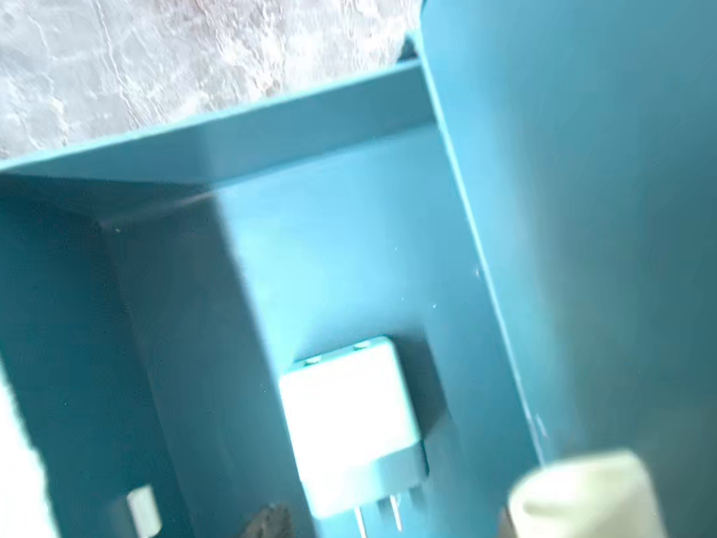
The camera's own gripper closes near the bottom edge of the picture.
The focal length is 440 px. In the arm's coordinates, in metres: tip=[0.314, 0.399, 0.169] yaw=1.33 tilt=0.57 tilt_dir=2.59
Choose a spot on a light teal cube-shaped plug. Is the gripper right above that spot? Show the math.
Light teal cube-shaped plug: at (352, 420)
Spot straight below the gripper: (367, 453)
Offset right in the picture: about -0.006 m
Offset up in the picture: about 0.010 m
Picture right, in the arm's axes = (cos(yaw), sin(yaw)) = (cos(1.33), sin(1.33)) = (0.238, 0.971)
Picture up, in the arm's axes = (-sin(yaw), cos(yaw)) = (-0.971, 0.238)
Move = offset right * picture right + offset up * picture up = -0.006 * (0.238, 0.971) + 0.010 * (-0.971, 0.238) = (-0.011, -0.003) m
Target = tip + move = (0.314, 0.399) + (-0.011, -0.003) = (0.303, 0.396) m
Length of the move = sqrt((-0.011)^2 + (-0.003)^2) = 0.011 m
Lined up (within 0.02 m)? 0.011 < 0.02, so yes
